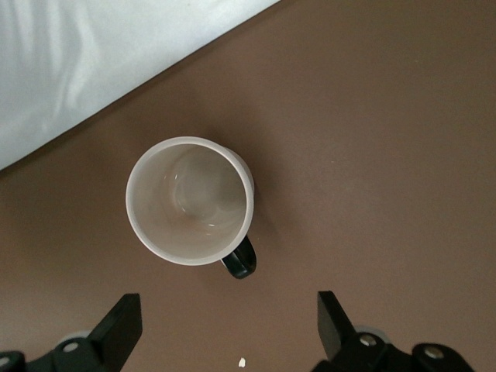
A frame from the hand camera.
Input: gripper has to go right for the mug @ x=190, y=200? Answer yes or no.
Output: No.
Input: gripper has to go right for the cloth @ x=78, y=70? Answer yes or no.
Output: No.
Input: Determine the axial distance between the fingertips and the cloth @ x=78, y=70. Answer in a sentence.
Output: For the fingertips to be even with the cloth @ x=78, y=70, the arm must advance 15.3 centimeters.
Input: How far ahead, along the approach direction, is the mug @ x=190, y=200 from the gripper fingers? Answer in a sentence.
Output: The forward distance from the fingertips along the gripper's axis to the mug @ x=190, y=200 is 14.5 centimeters.
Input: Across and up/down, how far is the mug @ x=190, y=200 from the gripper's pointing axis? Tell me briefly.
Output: Go 4.8 centimeters left and 3.0 centimeters up.
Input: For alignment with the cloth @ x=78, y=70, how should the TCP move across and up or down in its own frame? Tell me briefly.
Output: Move the gripper 15.8 centimeters left and 16.0 centimeters up.
